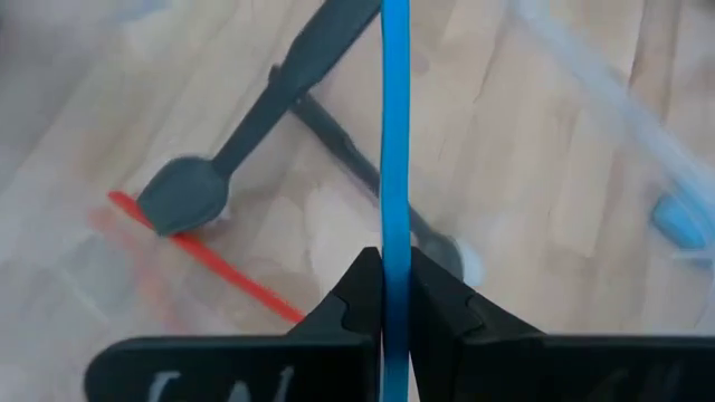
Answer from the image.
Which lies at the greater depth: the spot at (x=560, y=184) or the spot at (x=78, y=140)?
The spot at (x=560, y=184) is the farther one.
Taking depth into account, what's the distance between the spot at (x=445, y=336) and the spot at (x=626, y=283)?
roughly 30.3 cm
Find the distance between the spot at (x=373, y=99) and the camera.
Depth: 27.7 cm.
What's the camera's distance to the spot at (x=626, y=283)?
The camera is 29.0 cm from the spot at (x=626, y=283).
